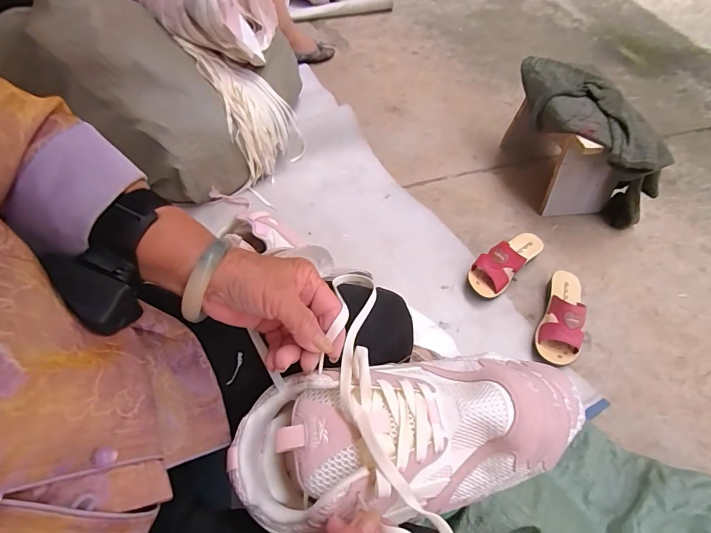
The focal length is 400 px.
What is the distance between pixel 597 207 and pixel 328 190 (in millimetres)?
682

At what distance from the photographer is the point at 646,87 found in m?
1.41

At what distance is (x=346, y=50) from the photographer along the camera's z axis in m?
1.48

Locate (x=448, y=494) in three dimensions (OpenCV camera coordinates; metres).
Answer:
(0.072, 0.178, 0.307)

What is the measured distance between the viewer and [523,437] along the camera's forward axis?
30.0cm

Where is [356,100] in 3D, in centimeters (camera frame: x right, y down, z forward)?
(0.5, -54.2, 131.7)

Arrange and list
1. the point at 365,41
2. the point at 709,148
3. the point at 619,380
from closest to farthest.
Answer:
1. the point at 619,380
2. the point at 709,148
3. the point at 365,41

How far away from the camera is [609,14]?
66.65 inches

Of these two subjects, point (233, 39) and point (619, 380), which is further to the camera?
point (233, 39)

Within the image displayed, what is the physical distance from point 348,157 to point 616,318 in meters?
0.77

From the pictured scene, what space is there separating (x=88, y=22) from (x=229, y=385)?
0.88 meters

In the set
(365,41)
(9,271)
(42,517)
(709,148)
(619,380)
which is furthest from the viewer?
(365,41)

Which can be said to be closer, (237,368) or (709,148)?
(237,368)

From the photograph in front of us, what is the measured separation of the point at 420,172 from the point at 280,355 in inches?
35.24

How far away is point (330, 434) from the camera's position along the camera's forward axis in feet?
0.93

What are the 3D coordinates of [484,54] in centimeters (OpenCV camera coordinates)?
(48.5, -79.8, 150.3)

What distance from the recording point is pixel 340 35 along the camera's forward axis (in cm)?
154.6

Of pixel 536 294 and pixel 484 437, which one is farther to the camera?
pixel 536 294

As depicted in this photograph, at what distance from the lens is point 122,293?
0.887ft

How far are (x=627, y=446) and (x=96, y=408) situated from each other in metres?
0.81

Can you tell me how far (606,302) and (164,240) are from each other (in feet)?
2.99

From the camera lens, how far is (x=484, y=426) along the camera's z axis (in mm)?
301

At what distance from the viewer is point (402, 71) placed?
1.45 meters
